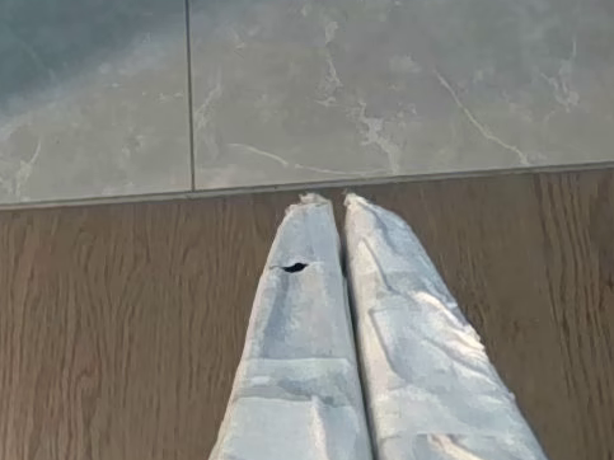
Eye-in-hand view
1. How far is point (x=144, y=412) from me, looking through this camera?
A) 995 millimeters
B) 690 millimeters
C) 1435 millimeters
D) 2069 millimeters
B
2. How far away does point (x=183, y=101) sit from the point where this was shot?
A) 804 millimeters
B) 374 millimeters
A
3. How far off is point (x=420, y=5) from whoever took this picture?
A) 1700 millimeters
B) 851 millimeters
B
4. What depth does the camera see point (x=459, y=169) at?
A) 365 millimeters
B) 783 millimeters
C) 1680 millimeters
B
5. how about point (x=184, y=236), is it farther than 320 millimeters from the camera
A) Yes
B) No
A
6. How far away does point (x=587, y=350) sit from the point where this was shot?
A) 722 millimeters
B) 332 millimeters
A
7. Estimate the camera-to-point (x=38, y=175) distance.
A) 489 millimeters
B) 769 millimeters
B
